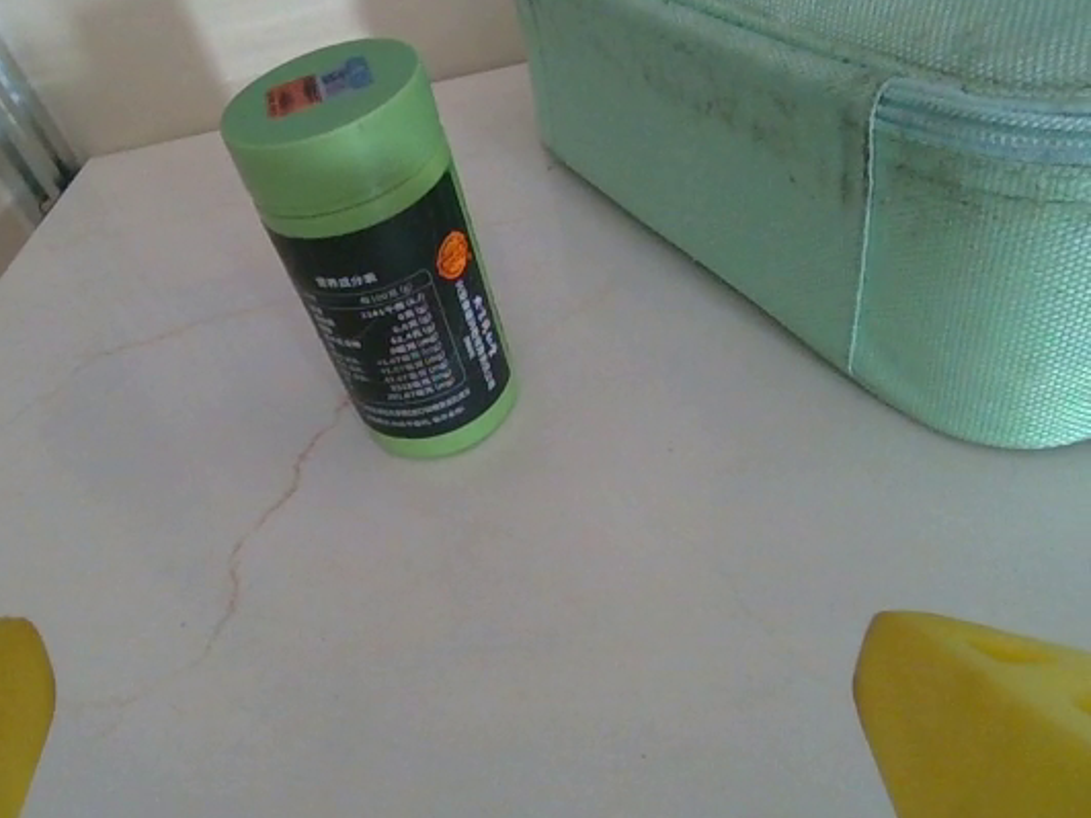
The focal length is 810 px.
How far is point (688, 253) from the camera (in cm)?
26.2
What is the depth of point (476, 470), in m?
0.230
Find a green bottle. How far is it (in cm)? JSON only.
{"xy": [337, 144], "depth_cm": 16.9}
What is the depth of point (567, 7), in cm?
26.4
